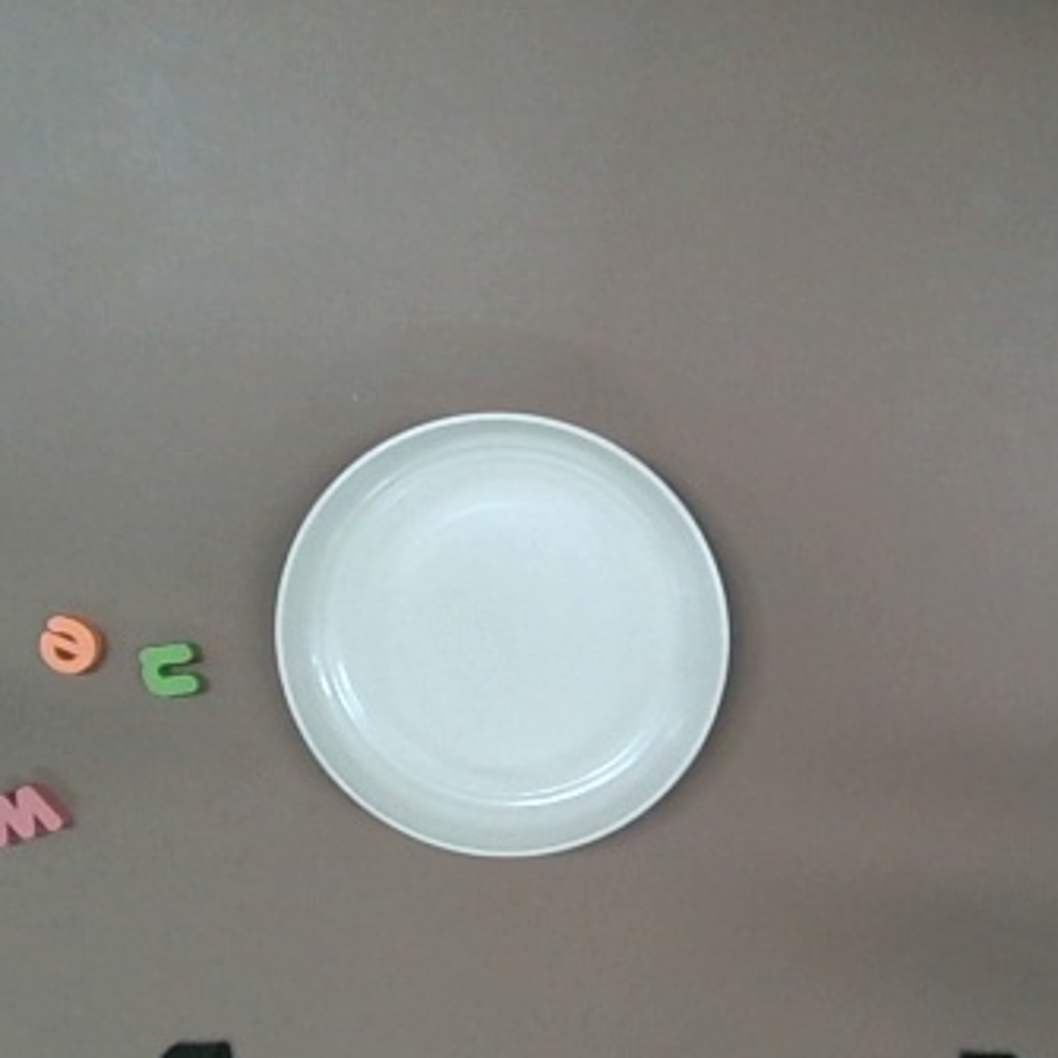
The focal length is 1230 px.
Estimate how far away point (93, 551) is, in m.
0.555
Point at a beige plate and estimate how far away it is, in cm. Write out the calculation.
Location: (503, 639)
Edges: (276, 636), (731, 636)
Span in pixels = 731 - 276 = 455 px
True span: about 20.1 cm
Depth = focal length * true span / span in pixels = 1230 * 20.1 / 455 = 54.3 cm
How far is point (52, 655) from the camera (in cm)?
56.0
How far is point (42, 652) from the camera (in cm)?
56.1
